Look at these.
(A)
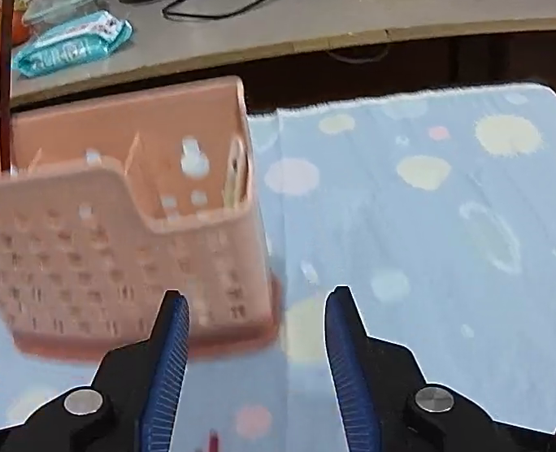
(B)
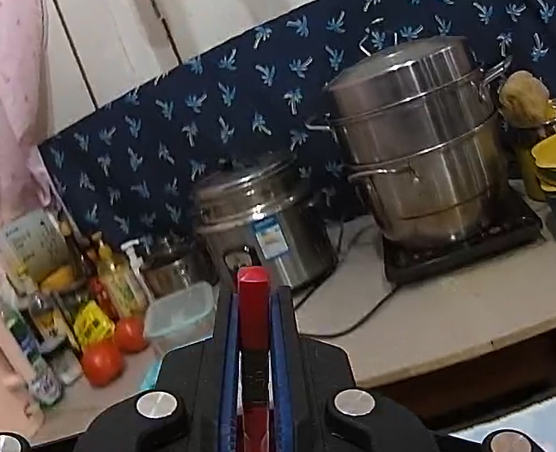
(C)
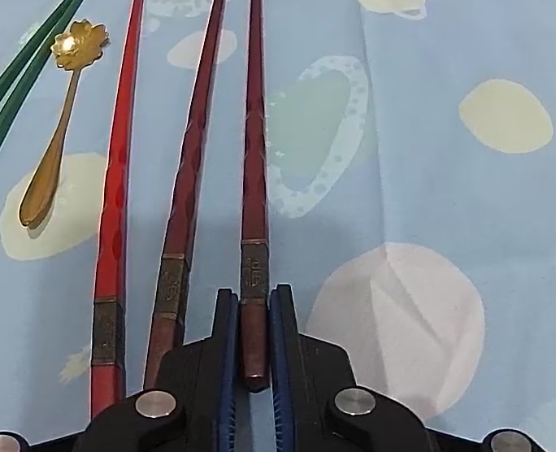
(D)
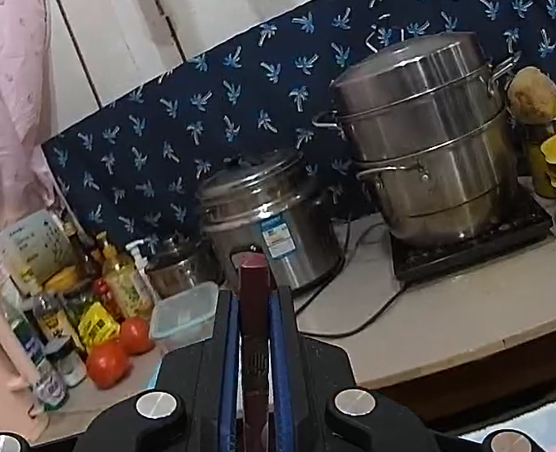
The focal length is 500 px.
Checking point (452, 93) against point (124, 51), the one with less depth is point (452, 93).
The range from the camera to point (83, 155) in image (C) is 6.8 in.
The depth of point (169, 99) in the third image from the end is 46.6 in.
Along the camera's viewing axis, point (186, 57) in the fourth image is 49.0 in out.
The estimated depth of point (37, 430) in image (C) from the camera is 4.5 in.
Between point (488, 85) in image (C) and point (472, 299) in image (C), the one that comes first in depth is point (472, 299) in image (C).
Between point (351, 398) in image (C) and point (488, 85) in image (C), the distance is 5.4 in.
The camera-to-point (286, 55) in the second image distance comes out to 43.3 in.
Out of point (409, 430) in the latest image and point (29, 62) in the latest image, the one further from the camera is point (29, 62) in the latest image.
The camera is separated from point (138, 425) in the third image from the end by 2.8 in.
